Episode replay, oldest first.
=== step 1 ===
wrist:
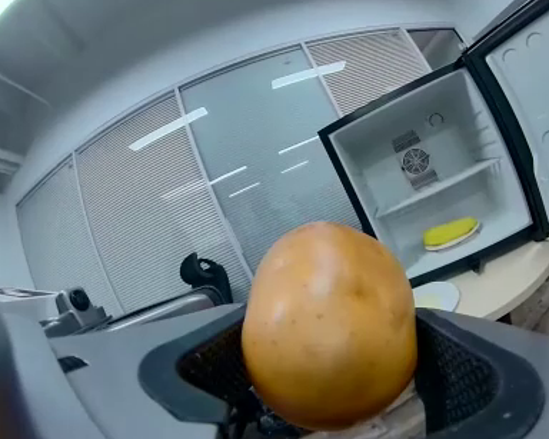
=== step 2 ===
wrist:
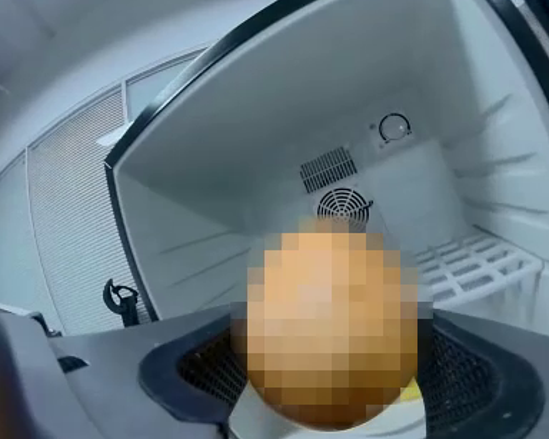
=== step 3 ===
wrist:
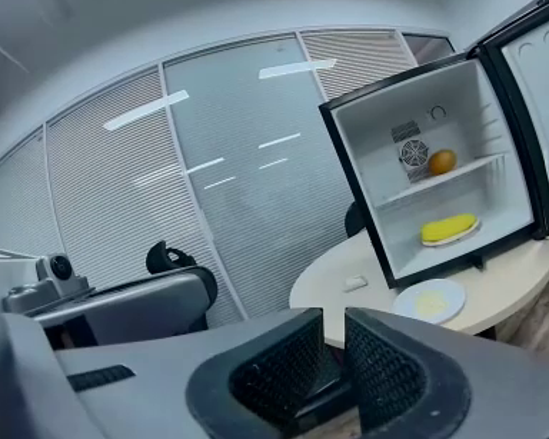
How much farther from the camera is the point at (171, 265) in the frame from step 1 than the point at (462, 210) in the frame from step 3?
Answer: 3.5 ft
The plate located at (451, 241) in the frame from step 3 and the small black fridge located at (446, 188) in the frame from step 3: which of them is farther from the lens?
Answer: the small black fridge
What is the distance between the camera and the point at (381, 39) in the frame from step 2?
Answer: 0.4 ft
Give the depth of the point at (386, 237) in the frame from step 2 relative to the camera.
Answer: 0.9 ft
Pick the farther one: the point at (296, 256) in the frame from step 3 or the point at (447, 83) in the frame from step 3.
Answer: the point at (296, 256) in the frame from step 3
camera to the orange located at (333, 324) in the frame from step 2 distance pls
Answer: 0.2 ft
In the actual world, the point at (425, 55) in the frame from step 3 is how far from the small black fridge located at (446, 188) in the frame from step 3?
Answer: 7.5 ft
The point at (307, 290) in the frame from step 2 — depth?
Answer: 0.2 ft
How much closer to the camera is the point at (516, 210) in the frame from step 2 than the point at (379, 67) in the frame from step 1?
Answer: 4.5 ft
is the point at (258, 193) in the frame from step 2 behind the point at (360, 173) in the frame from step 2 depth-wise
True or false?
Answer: true
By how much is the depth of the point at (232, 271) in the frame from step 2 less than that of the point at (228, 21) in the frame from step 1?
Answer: 4.1 ft
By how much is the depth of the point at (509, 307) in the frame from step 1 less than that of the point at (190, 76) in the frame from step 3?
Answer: 3.9 ft
